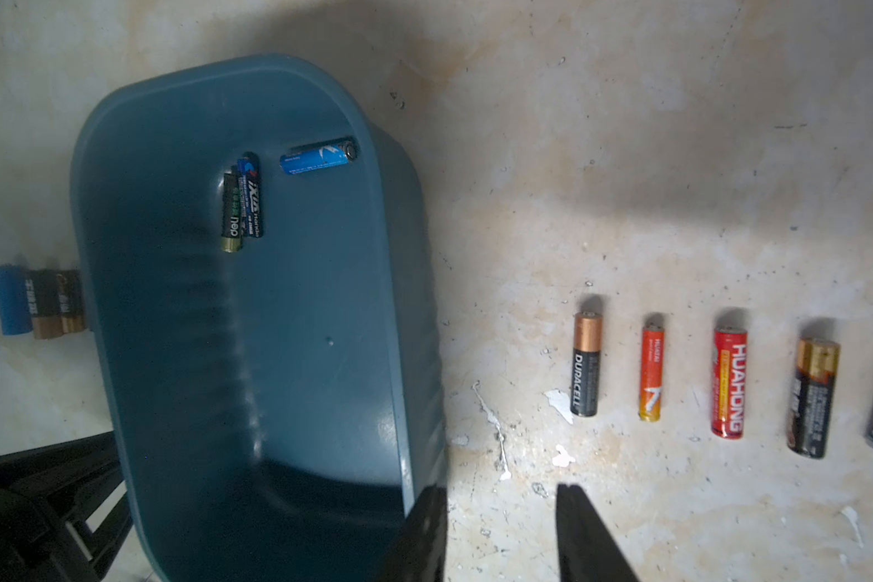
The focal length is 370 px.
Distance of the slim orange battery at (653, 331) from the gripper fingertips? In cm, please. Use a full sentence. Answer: The slim orange battery at (653, 331) sits 11.8 cm from the gripper's fingertips.
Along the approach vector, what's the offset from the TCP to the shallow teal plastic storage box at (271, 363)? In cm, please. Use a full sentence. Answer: Moving straight along its axis, the tool tip reaches the level of the shallow teal plastic storage box at (271, 363) after 13.3 cm.
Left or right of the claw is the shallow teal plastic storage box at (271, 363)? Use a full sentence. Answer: From the hand's current position, the shallow teal plastic storage box at (271, 363) is to the left.
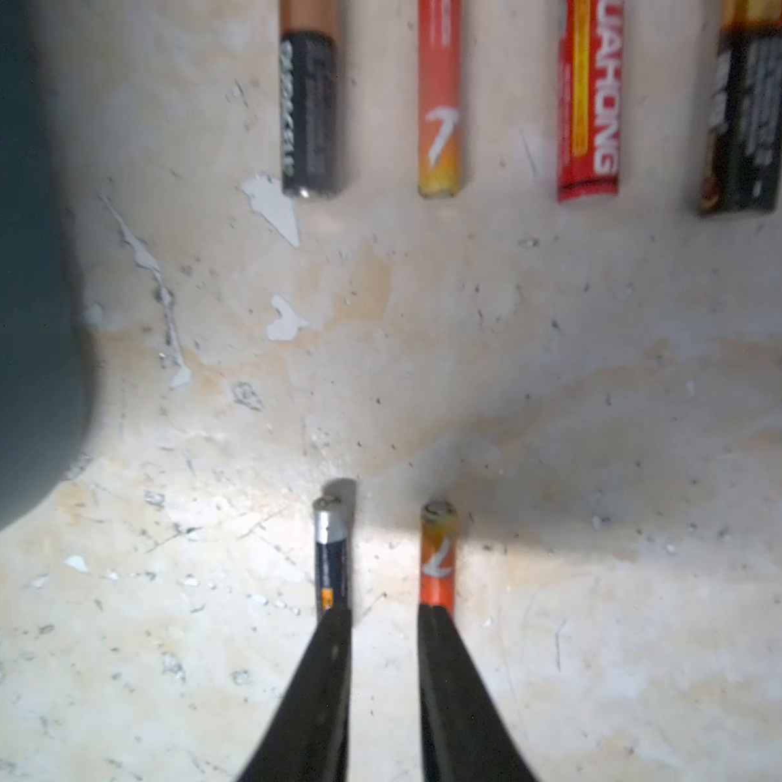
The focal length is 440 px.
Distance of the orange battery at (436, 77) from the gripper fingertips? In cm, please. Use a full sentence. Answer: The orange battery at (436, 77) sits 11.6 cm from the gripper's fingertips.
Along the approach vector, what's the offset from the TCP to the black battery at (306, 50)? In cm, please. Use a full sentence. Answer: Moving straight along its axis, the tool tip reaches the level of the black battery at (306, 50) after 5.7 cm.
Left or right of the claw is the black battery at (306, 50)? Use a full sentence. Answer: From the hand's current position, the black battery at (306, 50) is to the left.
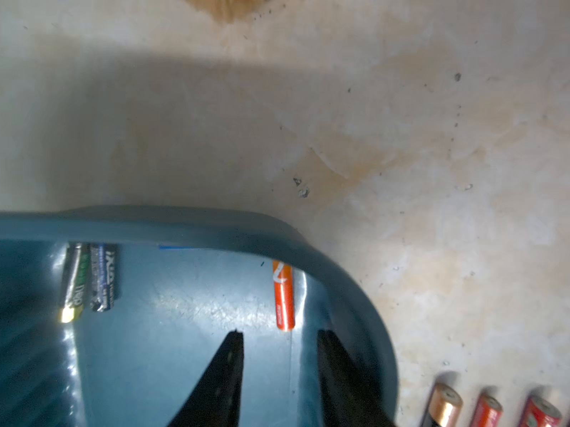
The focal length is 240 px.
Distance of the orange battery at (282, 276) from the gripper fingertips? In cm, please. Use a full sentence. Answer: The orange battery at (282, 276) sits 3.4 cm from the gripper's fingertips.
